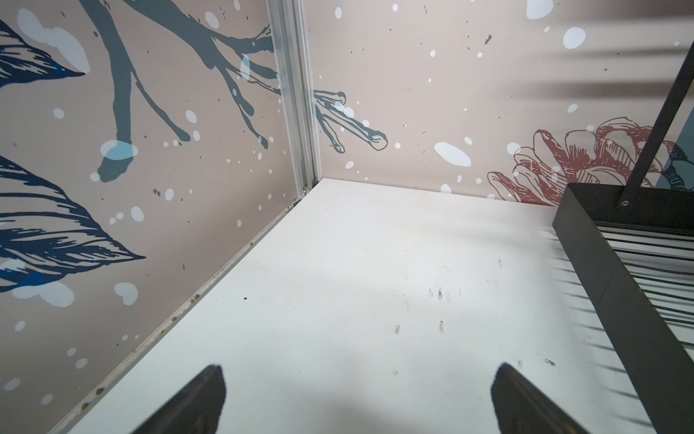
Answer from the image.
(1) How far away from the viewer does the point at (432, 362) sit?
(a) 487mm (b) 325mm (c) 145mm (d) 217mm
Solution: d
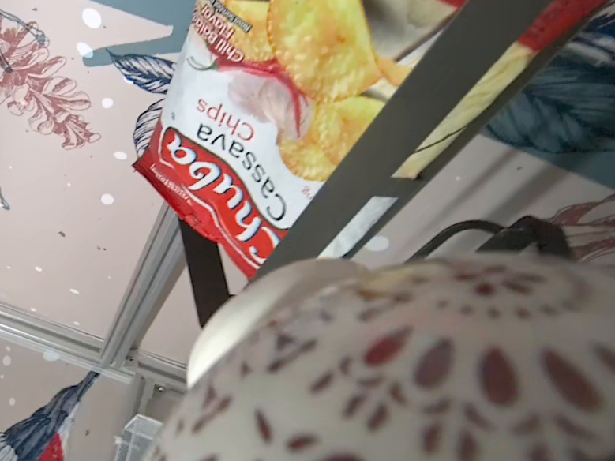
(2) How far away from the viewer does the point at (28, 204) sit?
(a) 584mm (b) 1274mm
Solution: a
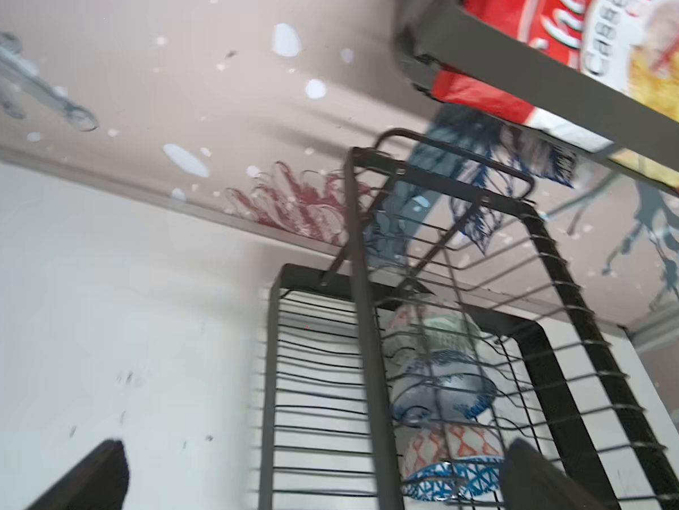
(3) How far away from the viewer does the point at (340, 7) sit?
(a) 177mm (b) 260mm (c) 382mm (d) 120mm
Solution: c
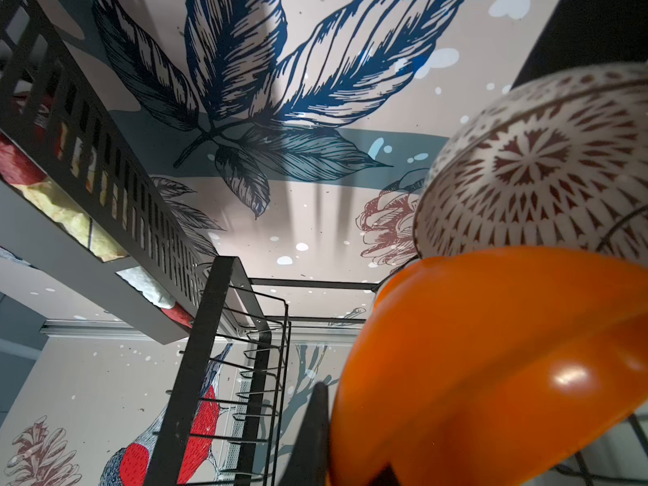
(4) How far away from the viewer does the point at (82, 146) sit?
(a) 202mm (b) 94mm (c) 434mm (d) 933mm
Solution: a
